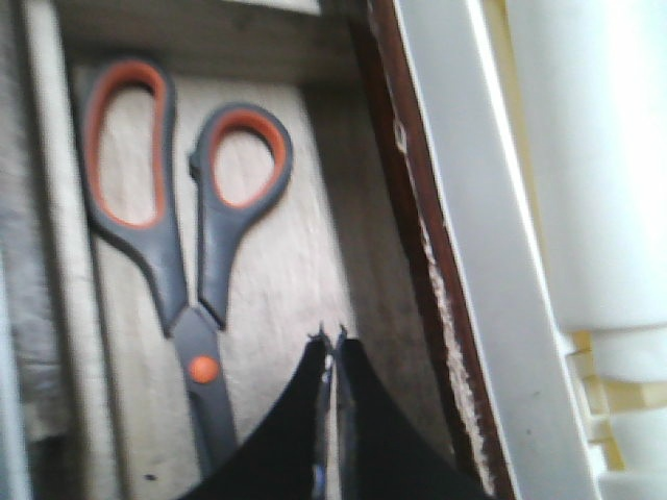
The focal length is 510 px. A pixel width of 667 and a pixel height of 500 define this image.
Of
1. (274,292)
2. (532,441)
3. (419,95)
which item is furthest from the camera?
(274,292)

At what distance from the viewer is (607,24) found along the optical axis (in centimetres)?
11.5

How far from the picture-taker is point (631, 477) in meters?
0.110

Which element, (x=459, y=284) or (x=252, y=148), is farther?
(x=252, y=148)

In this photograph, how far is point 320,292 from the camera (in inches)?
8.75

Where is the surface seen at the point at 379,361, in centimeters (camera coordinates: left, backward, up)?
(-2.2, -22.7, -5.5)

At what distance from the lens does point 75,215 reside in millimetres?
142

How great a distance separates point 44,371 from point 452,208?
0.115 metres

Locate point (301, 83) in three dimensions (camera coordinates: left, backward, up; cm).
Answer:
(1.3, -23.2, 7.0)

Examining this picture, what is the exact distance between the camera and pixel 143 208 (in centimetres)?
19.3

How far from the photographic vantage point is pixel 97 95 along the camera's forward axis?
186 millimetres

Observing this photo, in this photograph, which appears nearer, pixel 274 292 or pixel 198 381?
pixel 198 381

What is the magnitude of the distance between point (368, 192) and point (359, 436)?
178 mm

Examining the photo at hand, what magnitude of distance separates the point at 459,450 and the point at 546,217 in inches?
2.59

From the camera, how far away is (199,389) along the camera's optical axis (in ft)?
0.599

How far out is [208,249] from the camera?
193 millimetres

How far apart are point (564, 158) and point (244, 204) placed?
0.122 m

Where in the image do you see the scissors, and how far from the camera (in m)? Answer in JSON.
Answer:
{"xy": [174, 245], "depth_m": 0.187}

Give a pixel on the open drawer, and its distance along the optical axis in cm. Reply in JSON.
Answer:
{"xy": [409, 224], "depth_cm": 15.3}
